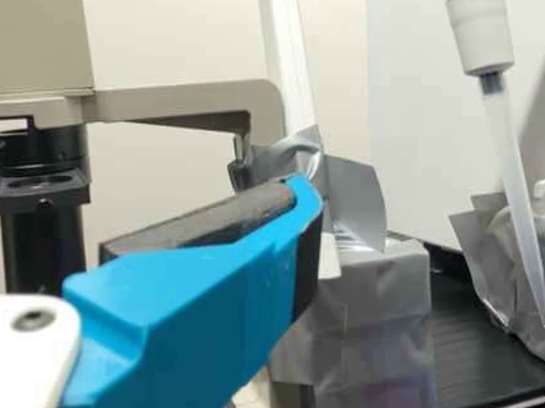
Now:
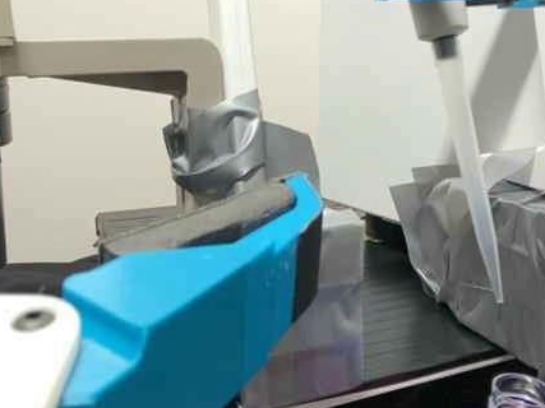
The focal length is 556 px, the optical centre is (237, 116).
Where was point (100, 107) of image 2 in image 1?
[151, 146]
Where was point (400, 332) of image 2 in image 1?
[470, 364]
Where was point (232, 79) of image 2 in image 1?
[293, 117]
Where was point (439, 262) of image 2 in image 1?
[506, 291]
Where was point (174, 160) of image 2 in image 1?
[240, 195]
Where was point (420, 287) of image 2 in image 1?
[488, 318]
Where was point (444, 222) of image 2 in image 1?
[509, 250]
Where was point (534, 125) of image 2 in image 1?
out of view
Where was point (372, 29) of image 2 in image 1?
[420, 60]
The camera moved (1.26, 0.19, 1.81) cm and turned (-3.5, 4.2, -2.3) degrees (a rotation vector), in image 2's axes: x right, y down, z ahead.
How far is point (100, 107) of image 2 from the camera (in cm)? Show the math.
Same point in image 1: (151, 146)
Lens distortion: small
Without the rotation = (151, 146) rotated by (3.5, -4.2, 2.3) degrees = (108, 108)
Parallax in x = 108 − 100 = 8 px, too small to triangulate
Depth ≈ 115.5 cm
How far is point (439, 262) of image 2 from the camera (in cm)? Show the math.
Same point in image 1: (506, 291)
Lens distortion: small
Without the rotation = (506, 291) rotated by (3.5, -4.2, 2.3) degrees = (447, 259)
Parallax in x = 447 − 439 = 8 px, too small to triangulate
Depth ≈ 51.2 cm
